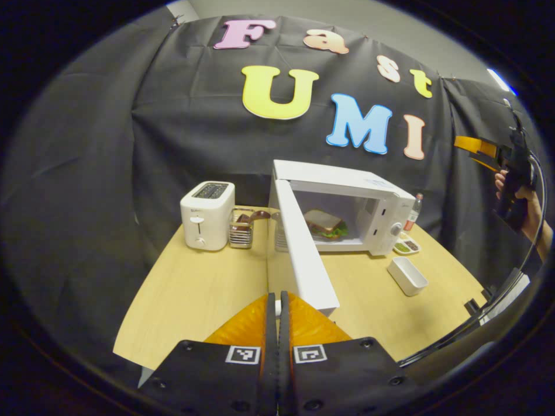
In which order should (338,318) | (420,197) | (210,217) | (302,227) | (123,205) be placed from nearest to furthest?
(302,227), (338,318), (210,217), (123,205), (420,197)

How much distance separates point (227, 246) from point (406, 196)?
599 mm

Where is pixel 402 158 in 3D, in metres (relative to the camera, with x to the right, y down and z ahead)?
(0.727, -0.330, 0.879)

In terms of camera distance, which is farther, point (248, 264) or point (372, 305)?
point (248, 264)

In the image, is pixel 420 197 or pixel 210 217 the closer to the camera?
pixel 210 217

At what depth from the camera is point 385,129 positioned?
814 mm

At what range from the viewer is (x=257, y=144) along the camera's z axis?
0.76 m

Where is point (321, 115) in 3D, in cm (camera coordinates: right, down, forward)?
(20.6, -49.0, 76.1)

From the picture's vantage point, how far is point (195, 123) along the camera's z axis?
2.206 feet

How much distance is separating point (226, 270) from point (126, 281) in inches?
25.19

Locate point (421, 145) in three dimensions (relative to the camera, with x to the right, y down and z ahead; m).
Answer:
(0.917, -0.453, 0.856)

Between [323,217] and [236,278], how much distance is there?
0.40 metres

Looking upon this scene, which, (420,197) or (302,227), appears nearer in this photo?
(302,227)

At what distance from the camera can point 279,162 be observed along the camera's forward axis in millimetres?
677

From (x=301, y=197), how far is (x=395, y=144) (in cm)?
69.9

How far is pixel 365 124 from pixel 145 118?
3.501ft

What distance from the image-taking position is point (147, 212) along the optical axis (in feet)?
2.63

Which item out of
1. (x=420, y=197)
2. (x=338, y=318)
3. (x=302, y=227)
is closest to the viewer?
(x=302, y=227)

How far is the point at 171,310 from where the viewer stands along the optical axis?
0.31m

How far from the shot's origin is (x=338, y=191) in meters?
0.48

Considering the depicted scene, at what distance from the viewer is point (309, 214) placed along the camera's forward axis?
691mm

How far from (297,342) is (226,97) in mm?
887

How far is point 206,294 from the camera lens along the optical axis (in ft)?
1.24
